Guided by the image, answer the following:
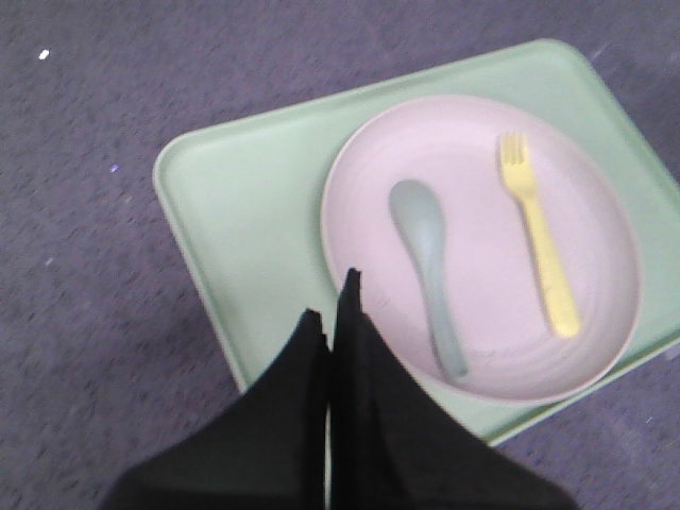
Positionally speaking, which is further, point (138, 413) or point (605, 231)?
point (605, 231)

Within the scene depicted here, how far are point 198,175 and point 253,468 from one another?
30.7cm

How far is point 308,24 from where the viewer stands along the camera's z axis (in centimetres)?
42.0

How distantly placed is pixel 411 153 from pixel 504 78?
0.404 feet

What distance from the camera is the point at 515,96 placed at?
432 millimetres

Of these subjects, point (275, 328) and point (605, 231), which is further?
point (605, 231)

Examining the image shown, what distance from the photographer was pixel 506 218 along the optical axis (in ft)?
1.259

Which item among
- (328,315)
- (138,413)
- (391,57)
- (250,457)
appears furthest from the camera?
(391,57)

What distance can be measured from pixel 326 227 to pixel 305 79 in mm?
139

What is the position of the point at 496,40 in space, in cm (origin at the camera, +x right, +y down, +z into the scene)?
(13.5, -16.5, 45.4)

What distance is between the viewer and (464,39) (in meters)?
0.447

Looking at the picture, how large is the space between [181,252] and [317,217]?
0.091 metres

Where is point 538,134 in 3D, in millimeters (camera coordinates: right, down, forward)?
(149, -73, 396)

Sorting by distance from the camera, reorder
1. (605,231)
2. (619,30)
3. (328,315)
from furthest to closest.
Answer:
1. (619,30)
2. (605,231)
3. (328,315)

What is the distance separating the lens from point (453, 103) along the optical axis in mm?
386

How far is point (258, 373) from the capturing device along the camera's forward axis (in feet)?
1.023

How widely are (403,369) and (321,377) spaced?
0.060ft

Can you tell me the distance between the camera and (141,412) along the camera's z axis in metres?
0.295

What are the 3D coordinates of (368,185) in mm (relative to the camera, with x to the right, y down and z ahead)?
(19, -32, 361)

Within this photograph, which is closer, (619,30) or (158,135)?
(158,135)

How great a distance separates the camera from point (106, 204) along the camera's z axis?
1.093 ft

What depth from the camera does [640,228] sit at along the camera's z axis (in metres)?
0.409

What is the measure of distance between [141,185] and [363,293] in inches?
6.36
